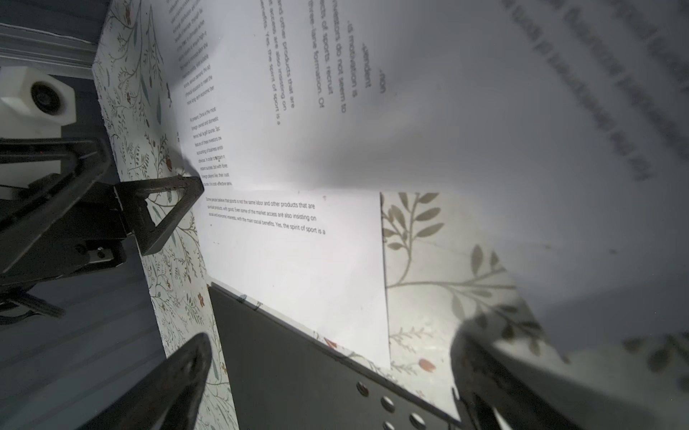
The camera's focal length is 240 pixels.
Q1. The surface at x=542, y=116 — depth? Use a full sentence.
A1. The depth of the surface at x=542, y=116 is 65 millimetres.

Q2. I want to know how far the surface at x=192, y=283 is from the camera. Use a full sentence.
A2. The surface at x=192, y=283 lies at roughly 292 millimetres from the camera.

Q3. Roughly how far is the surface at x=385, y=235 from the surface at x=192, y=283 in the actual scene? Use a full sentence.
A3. The distance from the surface at x=385, y=235 to the surface at x=192, y=283 is 278 millimetres.

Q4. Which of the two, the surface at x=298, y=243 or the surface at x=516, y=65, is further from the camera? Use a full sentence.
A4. Of the surface at x=298, y=243 and the surface at x=516, y=65, the one sitting further away is the surface at x=298, y=243.

